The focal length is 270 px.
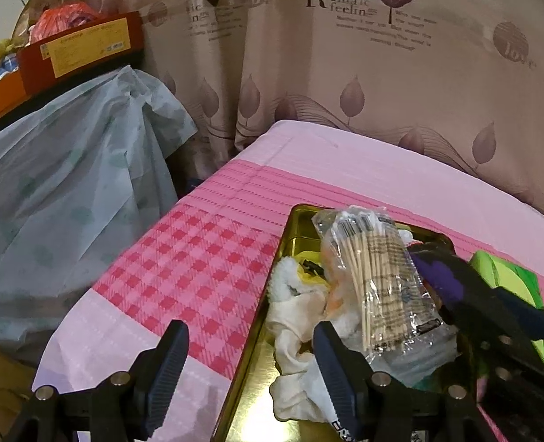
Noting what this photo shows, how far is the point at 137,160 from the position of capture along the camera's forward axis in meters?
0.642

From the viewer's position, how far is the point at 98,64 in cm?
50.2

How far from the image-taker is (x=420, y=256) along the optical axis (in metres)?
0.180

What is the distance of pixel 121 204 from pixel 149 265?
436 millimetres

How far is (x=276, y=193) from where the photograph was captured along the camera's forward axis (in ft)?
1.217

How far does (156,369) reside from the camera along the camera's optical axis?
73 mm

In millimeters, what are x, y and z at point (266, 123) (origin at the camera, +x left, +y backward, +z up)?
(9, -579, 217)

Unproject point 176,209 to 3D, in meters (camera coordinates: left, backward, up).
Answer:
(0.125, -0.342, 0.017)

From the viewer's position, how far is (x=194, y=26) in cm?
42.4

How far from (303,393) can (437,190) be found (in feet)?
1.278

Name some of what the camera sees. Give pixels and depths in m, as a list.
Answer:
- curtain [388,57]: 0.414 m
- gold tray [255,429]: 0.153 m

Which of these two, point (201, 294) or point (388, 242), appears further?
point (201, 294)

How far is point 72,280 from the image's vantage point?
541 millimetres

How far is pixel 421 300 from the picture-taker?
6.06 inches

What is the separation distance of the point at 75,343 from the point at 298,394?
21.6 centimetres

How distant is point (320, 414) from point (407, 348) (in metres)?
0.073

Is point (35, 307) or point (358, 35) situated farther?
point (35, 307)
